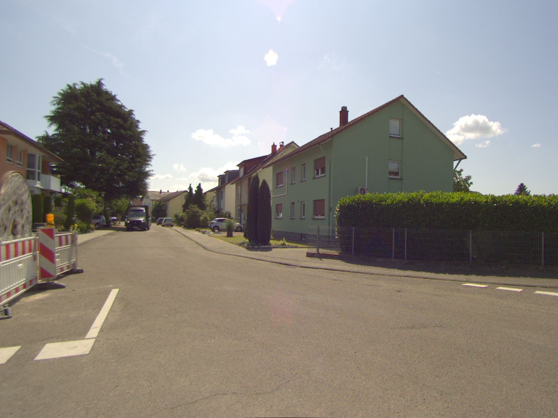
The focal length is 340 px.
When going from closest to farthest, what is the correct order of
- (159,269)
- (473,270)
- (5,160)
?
(159,269) < (473,270) < (5,160)

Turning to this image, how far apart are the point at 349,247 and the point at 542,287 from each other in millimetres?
6460

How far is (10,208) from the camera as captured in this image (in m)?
8.04

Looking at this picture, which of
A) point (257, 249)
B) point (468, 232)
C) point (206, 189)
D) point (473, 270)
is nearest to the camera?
point (473, 270)

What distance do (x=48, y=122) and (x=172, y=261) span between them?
1949 inches

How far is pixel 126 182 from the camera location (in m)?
45.2

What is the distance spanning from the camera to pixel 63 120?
42921 mm

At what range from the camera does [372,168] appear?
2260 centimetres

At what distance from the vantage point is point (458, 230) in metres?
11.8

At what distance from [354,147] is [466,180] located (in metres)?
38.9

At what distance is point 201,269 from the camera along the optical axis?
9144mm

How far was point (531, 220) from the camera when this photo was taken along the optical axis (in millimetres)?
11254

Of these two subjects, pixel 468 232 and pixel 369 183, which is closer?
pixel 468 232

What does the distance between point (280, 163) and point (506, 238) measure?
20745 millimetres

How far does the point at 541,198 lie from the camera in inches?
446

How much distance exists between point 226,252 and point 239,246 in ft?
6.80

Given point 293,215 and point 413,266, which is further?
point 293,215

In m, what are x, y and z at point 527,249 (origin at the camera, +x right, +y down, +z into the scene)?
(8.35, 1.30, 11.30)

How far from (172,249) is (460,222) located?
11410 millimetres

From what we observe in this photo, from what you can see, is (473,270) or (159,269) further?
(473,270)

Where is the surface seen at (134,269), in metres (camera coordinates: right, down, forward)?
(-3.83, 1.54, 9.18)

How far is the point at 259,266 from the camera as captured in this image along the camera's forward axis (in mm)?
10012

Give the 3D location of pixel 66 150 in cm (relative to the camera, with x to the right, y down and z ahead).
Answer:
(-2510, -664, 4133)
